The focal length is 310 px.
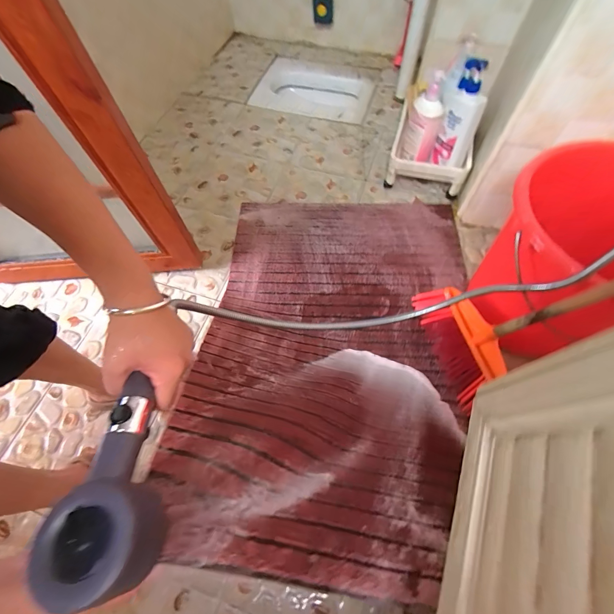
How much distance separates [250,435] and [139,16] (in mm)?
1809

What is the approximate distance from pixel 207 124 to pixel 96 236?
1301 mm

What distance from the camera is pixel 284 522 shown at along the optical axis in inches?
15.22

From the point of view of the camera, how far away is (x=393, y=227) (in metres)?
1.01

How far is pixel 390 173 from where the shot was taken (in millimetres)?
1047

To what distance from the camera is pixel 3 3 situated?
392mm

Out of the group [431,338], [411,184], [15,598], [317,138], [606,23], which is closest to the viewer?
[15,598]

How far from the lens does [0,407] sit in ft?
2.52

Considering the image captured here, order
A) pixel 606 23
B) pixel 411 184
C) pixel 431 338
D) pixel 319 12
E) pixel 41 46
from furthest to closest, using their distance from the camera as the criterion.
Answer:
pixel 319 12, pixel 411 184, pixel 431 338, pixel 606 23, pixel 41 46

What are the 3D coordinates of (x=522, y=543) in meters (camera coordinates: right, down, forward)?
(0.163, 0.180, 0.234)

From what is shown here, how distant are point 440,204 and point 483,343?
58.0 centimetres

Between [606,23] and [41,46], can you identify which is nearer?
[41,46]

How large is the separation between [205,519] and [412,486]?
35.5cm

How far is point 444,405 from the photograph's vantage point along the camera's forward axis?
73.2 cm

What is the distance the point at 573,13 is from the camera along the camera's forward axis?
565 millimetres

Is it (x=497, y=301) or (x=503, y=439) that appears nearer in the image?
(x=503, y=439)

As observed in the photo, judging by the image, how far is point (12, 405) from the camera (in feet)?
2.54

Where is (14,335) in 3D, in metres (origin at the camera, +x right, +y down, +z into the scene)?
(-0.433, 0.042, 0.451)

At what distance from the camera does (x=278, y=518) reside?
0.39 meters

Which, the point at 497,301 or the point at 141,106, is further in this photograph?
the point at 141,106

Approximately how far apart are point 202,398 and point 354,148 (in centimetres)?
113.5

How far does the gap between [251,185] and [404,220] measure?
55.9 cm

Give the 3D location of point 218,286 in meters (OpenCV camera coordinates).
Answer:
(-0.269, -0.063, 0.937)
